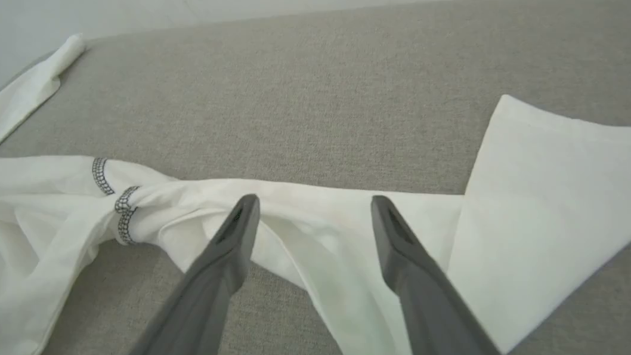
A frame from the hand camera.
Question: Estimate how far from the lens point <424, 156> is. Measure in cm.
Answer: 19.7 cm

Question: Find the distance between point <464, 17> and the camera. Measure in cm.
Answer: 29.9 cm

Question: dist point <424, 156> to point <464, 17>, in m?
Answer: 0.196 m

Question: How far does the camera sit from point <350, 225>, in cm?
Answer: 17.2 cm

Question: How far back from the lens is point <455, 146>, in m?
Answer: 0.198 m

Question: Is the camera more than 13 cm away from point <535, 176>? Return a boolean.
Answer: True

